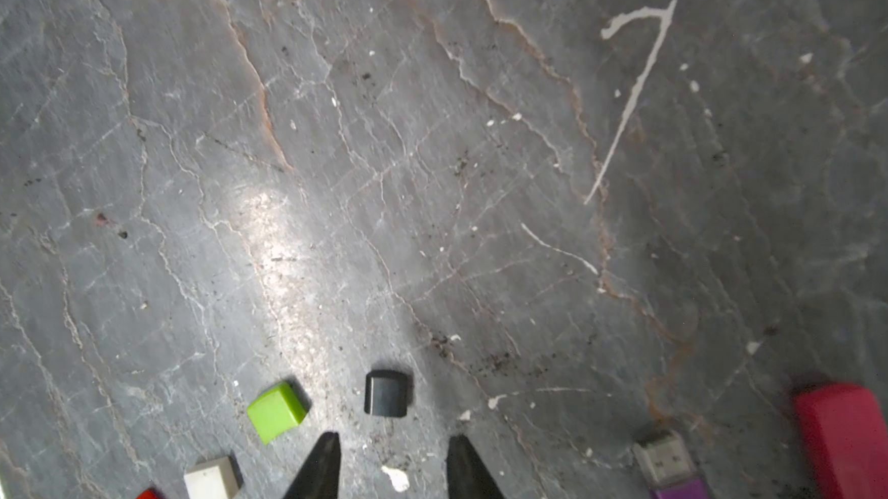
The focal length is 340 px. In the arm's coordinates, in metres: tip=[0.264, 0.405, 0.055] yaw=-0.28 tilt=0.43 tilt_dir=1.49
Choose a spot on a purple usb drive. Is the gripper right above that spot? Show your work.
Purple usb drive: pixel (680, 496)
Spot straight below the gripper: (410, 386)
Offset right in the image ≈ 0.097 m
Offset up in the image ≈ -0.031 m
Image right, in the arm's axes = (cos(yaw), sin(yaw)) = (cos(-0.28), sin(-0.28)) = (0.961, -0.276)
Image up, in the arm's axes = (-sin(yaw), cos(yaw)) = (0.276, 0.961)
Move = offset right × image right + offset up × image up = 0.097 × (0.961, -0.276) + (-0.031) × (0.276, 0.961) = (0.085, -0.057) m
Goal = tip + move = (0.264, 0.405) + (0.085, -0.057) = (0.349, 0.348) m
Length of the move = √(0.085² + (-0.057)²) = 0.102 m
Lined up (within 0.02 m)? 0.102 ≥ 0.02, so no
